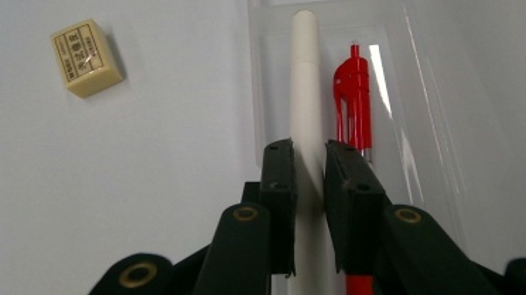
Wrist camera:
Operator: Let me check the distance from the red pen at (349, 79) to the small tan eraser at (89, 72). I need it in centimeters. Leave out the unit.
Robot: 12.1
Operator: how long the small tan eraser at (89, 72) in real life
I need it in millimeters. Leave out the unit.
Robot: 34
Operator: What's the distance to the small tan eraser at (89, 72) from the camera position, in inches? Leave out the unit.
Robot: 5.6
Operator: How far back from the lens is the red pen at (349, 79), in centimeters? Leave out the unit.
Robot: 13.9
